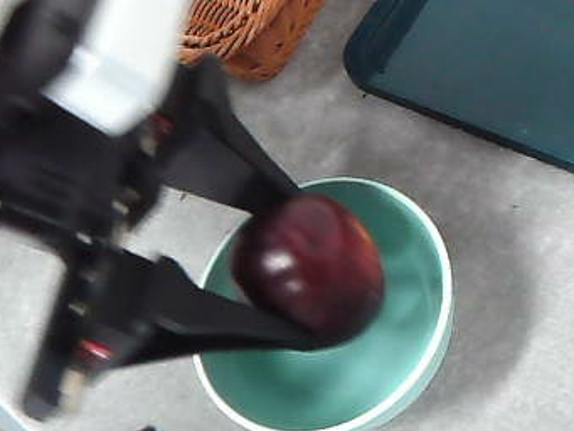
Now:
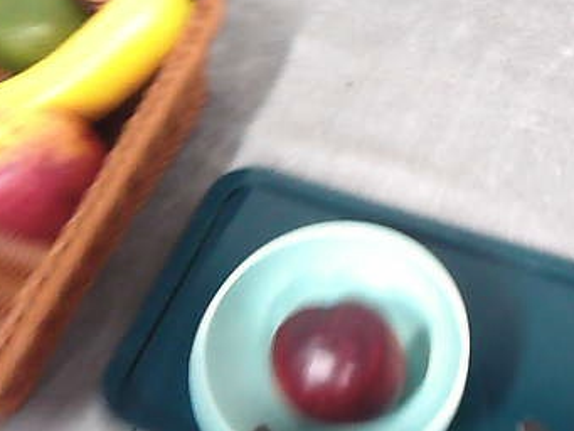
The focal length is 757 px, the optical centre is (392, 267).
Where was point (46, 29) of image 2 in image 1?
out of view
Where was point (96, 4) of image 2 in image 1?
out of view
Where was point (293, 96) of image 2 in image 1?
out of view
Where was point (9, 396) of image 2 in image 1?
[272, 47]
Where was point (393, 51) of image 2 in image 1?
out of view
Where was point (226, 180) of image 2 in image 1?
out of view
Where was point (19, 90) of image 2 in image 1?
out of view
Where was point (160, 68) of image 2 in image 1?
out of view
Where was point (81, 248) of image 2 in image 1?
out of view
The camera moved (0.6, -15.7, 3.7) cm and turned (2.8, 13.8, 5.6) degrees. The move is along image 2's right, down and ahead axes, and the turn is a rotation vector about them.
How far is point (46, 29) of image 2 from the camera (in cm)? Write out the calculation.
In image 1: out of view, so can't triangulate
Estimated depth ≈ 42.7 cm
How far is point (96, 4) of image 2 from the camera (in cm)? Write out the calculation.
In image 1: out of view, so can't triangulate
Estimated depth ≈ 45.0 cm
